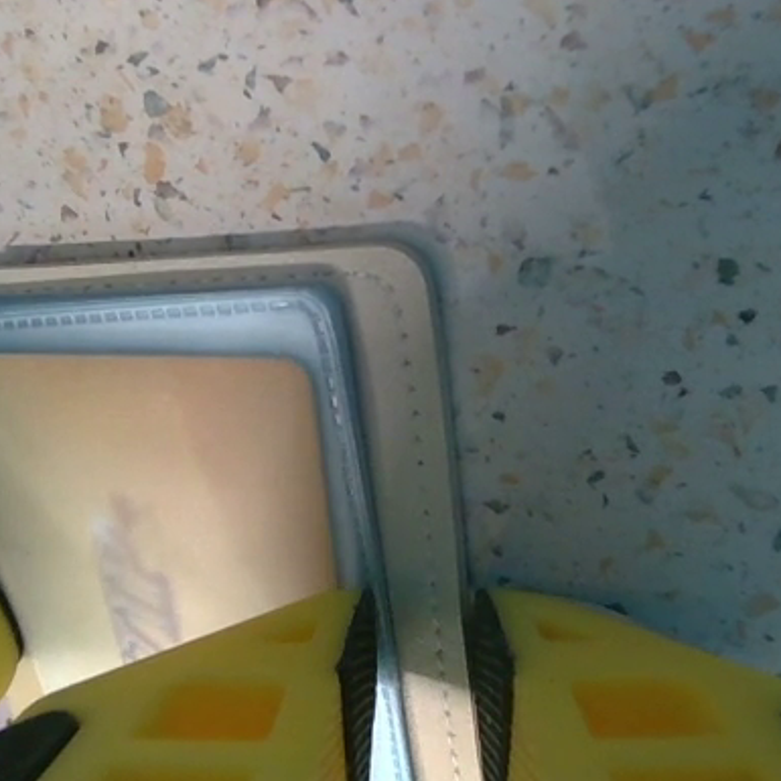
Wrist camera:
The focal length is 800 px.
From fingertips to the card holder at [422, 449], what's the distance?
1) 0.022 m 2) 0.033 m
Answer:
1
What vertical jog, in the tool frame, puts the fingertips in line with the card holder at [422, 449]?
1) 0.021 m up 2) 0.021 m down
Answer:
1
